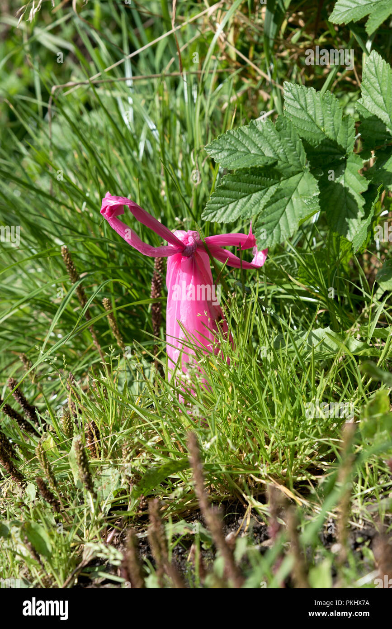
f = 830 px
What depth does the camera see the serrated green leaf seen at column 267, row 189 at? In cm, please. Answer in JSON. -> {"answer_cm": 83.9}
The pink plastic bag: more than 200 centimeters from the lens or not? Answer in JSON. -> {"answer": false}
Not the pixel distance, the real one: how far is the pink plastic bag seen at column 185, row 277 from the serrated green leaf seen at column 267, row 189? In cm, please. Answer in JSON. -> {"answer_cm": 12.6}
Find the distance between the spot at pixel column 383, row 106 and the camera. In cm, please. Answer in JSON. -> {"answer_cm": 84.4}
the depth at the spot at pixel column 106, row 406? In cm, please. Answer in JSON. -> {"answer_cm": 86.7}
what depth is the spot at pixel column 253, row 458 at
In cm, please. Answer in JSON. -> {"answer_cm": 81.7}
